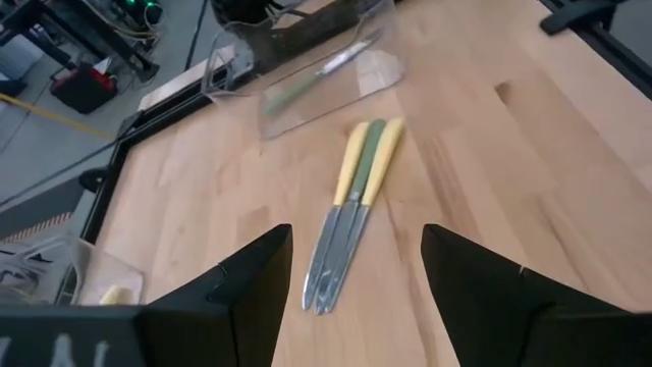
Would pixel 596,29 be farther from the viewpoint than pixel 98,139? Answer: no
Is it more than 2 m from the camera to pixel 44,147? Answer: yes
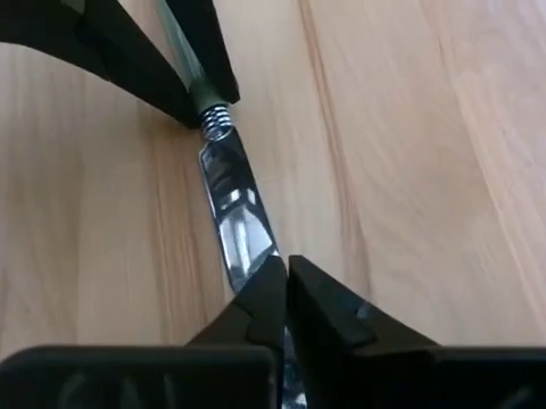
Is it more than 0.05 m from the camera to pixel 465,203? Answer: yes
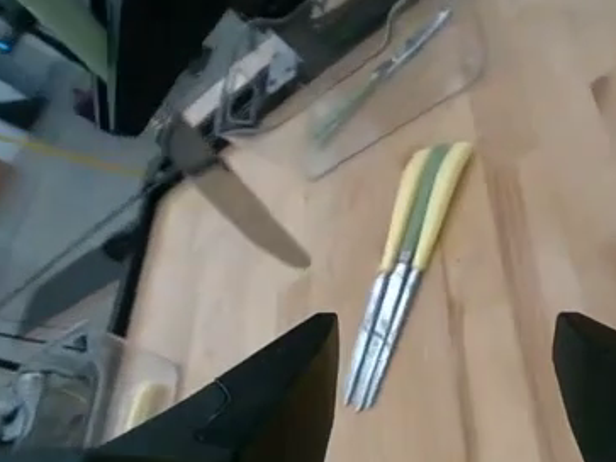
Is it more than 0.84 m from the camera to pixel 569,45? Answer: no
